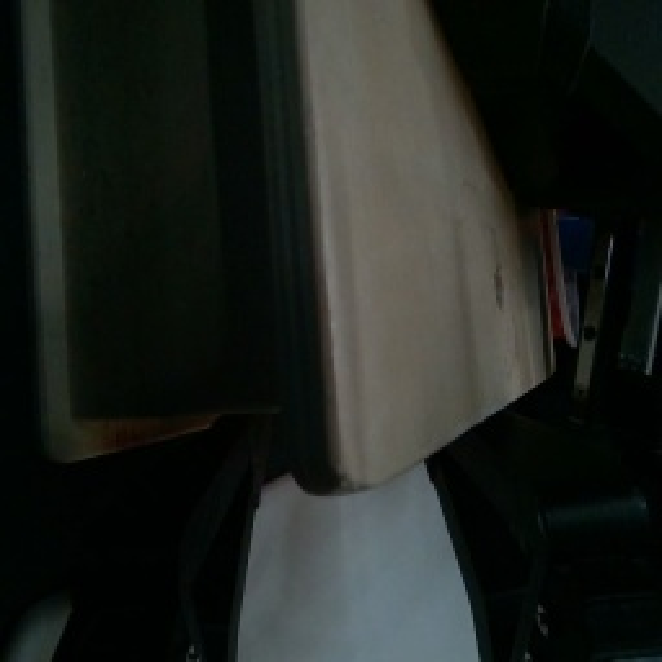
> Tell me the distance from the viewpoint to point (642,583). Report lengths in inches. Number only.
2.8
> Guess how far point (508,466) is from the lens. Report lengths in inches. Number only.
3.3
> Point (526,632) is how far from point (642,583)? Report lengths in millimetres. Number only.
23
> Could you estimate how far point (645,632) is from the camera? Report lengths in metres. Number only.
0.065
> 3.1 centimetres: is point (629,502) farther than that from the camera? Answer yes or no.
Yes.
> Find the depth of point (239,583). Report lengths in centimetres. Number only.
10.5
